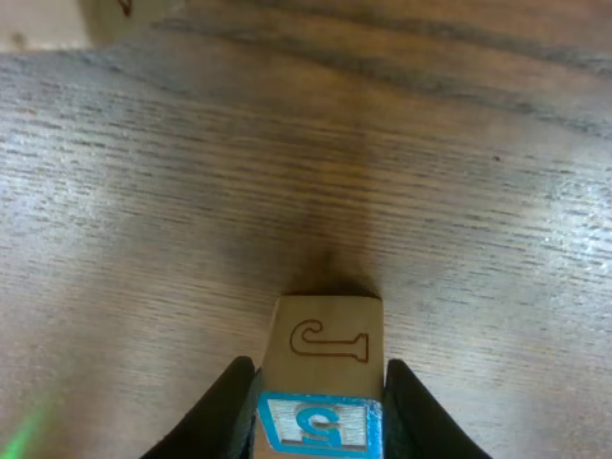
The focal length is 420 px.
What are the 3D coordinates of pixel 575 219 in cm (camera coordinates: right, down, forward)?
(6.0, -0.2, 8.9)

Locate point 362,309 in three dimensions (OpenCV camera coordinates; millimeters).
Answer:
(15, 21, 108)

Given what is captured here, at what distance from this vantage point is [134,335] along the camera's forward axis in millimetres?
140

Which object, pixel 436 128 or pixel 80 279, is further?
pixel 80 279

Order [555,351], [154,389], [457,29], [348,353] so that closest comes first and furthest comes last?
[457,29] → [348,353] → [555,351] → [154,389]

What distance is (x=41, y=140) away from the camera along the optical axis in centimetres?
9.6

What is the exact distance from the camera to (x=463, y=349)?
0.122 m

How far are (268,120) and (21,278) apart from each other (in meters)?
0.098

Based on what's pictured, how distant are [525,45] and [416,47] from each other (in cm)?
1.9

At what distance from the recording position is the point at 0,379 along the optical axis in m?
0.171

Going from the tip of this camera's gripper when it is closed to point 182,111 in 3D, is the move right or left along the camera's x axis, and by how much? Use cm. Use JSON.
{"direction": "left", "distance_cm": 2.8}

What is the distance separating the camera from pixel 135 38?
79mm

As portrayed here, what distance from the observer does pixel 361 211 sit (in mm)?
96

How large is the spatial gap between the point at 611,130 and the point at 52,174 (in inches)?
4.81

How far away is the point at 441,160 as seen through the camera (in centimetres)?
8.5

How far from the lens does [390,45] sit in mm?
73

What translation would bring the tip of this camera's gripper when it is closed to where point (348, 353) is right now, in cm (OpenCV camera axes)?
(0.7, -0.6, 0.1)

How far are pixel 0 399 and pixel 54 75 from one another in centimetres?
16.5

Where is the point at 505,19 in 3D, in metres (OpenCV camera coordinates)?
(0.034, -0.035, 0.068)

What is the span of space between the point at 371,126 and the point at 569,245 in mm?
55

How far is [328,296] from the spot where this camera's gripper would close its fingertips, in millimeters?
25

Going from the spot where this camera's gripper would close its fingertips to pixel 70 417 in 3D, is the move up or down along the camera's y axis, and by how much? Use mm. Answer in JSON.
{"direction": "down", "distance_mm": 49}

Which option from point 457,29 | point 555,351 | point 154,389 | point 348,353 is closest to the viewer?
point 457,29

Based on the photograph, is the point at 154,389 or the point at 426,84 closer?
the point at 426,84

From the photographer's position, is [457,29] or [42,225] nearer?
[457,29]

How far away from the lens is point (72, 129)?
9.3 cm

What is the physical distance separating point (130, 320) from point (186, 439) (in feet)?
0.276
